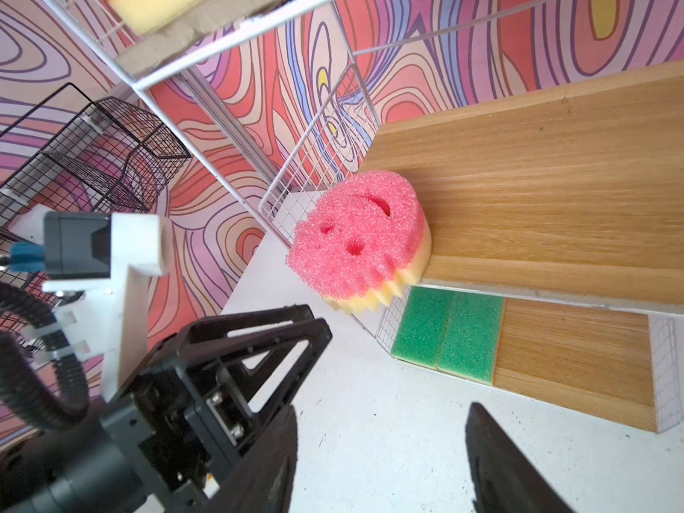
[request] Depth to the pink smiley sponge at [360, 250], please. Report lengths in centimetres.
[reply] 20.7
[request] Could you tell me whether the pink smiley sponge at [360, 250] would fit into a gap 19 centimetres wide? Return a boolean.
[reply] true
